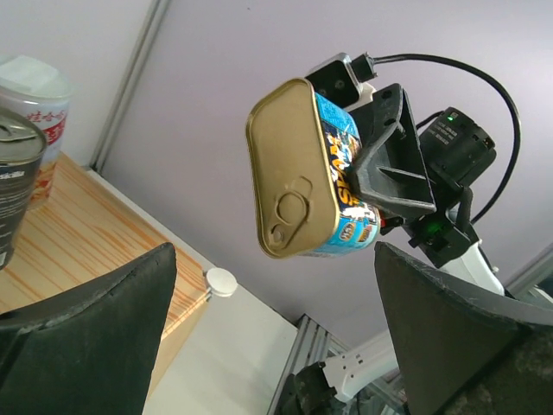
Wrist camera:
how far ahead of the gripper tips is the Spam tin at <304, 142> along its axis ~0.060 meters
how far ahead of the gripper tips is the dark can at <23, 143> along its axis ~0.099 meters
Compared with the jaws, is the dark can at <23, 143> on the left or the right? left
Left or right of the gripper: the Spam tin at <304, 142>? right
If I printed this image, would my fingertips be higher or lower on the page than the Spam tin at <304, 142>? lower
